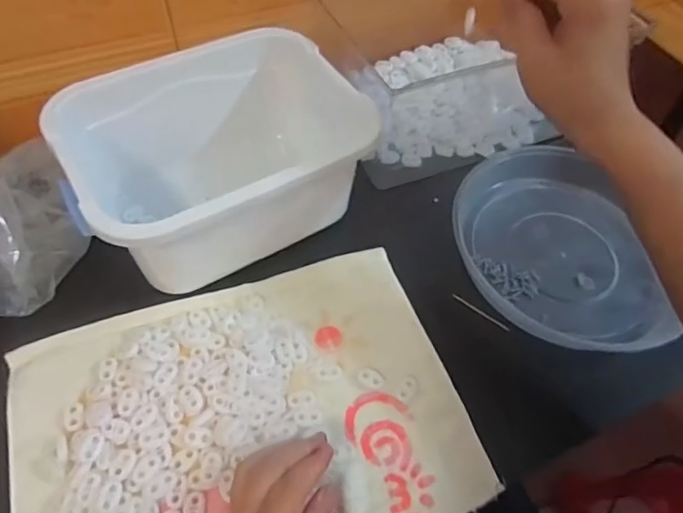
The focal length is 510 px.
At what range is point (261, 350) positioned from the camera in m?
0.42

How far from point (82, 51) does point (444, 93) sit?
15.76 inches

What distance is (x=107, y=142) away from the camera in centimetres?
46.7

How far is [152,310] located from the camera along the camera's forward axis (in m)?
0.47

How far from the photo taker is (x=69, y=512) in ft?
1.15

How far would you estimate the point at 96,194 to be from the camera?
478 millimetres

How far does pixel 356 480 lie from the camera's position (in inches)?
14.92

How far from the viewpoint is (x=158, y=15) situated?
0.51 meters

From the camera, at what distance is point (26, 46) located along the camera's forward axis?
48.5cm

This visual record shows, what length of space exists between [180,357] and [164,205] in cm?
19.1

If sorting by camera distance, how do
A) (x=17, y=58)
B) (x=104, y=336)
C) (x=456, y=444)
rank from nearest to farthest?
(x=456, y=444) → (x=104, y=336) → (x=17, y=58)

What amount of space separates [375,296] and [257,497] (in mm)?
209

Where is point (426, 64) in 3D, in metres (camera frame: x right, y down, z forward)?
(0.106, -0.238, 0.630)

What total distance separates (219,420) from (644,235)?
0.33 metres

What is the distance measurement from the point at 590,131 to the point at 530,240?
0.21 meters

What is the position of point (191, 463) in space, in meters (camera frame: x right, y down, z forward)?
(-0.111, 0.153, 0.375)

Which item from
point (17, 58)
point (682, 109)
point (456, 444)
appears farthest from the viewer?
point (682, 109)

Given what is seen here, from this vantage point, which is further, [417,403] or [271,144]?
[271,144]

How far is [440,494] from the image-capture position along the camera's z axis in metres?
0.38

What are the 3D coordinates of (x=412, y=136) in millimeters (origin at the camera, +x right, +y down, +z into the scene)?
(82, -139, 584)

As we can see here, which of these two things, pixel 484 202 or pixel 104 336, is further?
pixel 484 202

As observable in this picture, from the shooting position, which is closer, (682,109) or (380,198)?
(380,198)

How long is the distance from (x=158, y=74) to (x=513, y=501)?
0.57 m
